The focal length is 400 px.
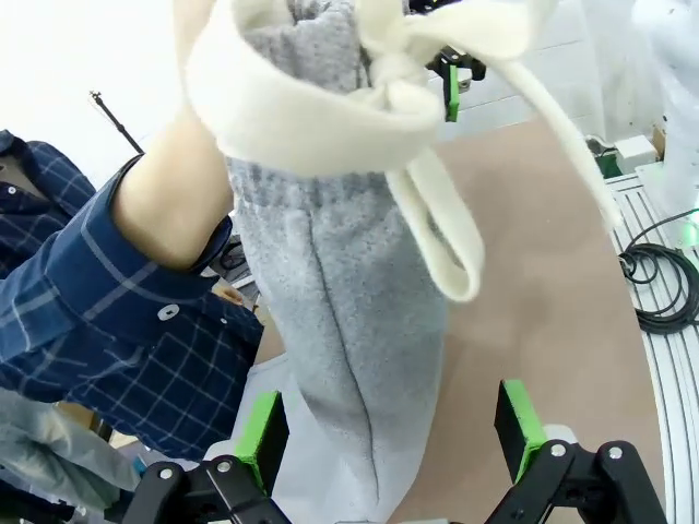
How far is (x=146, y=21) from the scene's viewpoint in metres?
1.392

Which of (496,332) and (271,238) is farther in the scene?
(496,332)

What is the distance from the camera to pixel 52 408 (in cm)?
139.8

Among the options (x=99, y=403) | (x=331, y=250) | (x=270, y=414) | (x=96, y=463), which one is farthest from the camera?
(x=96, y=463)

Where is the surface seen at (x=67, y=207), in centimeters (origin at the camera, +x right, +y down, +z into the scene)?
(-36.8, -7.7, 42.2)

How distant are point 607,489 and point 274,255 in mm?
110

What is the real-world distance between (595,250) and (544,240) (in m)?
0.080

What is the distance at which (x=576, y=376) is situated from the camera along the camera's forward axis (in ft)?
1.291

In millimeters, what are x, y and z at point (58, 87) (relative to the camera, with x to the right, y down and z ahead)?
(-1641, -1012, 1635)

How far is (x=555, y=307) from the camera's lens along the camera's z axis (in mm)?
460

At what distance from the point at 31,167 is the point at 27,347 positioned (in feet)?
1.201

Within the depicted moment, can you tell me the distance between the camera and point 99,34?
142.0cm

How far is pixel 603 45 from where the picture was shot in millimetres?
1152

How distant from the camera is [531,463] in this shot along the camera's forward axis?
9.0 centimetres

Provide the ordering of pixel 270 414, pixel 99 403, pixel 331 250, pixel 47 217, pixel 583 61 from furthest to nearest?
pixel 583 61, pixel 99 403, pixel 47 217, pixel 270 414, pixel 331 250

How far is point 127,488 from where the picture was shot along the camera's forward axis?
1594 millimetres

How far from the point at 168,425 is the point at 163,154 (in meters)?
0.531

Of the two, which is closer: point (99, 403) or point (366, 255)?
point (366, 255)

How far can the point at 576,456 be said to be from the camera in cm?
8.9

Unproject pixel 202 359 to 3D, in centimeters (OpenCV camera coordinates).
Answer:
(-23.1, 14.7, 58.7)

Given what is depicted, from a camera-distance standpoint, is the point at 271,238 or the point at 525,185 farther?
the point at 525,185

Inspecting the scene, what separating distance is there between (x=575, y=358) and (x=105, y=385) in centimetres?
61.6

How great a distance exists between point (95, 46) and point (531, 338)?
2.172 m
